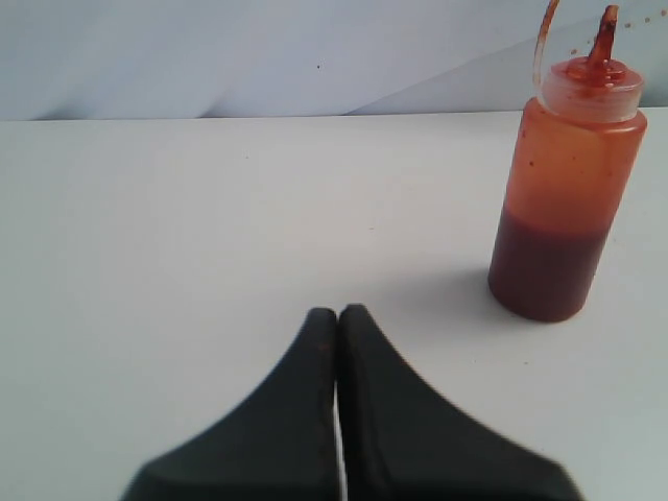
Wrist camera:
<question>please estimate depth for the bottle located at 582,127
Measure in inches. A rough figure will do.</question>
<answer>12 in</answer>
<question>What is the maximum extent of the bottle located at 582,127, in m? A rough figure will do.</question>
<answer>0.19 m</answer>
